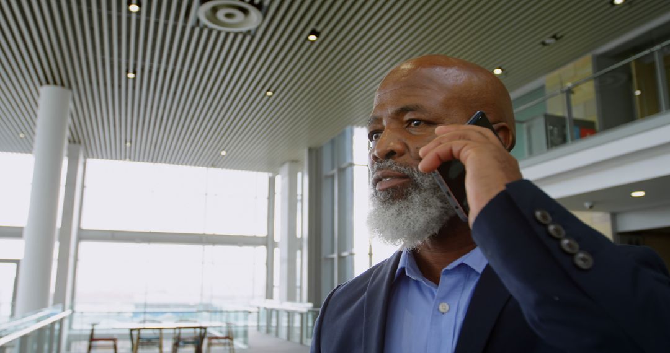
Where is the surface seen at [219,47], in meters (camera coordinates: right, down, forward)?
(-1.81, -2.04, 8.55)

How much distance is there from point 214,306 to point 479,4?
9964 mm

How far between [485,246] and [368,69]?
8.93 m

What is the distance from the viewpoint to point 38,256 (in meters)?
9.20

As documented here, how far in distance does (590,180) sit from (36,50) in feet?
28.6

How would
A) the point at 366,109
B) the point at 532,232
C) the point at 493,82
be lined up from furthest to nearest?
1. the point at 366,109
2. the point at 493,82
3. the point at 532,232

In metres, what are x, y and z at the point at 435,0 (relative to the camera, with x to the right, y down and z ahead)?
(1.30, -2.28, 7.02)

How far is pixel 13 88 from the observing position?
34.3ft

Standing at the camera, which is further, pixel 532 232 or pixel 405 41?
pixel 405 41

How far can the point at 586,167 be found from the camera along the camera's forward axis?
7.68 meters

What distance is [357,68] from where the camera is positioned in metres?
9.27

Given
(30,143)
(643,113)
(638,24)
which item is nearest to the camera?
(643,113)

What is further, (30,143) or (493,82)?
(30,143)

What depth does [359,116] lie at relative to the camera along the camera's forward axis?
12203 millimetres

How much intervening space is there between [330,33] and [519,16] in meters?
2.66

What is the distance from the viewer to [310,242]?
15.0 m

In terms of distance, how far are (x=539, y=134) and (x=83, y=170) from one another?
14.1 meters

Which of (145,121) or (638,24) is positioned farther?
(145,121)

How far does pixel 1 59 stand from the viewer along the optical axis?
9.05 meters

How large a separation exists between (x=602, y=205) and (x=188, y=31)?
283 inches

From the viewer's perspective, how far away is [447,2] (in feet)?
23.2

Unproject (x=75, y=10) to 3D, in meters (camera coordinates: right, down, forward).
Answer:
(-3.48, -2.23, 7.28)

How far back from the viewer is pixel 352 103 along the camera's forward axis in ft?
36.7
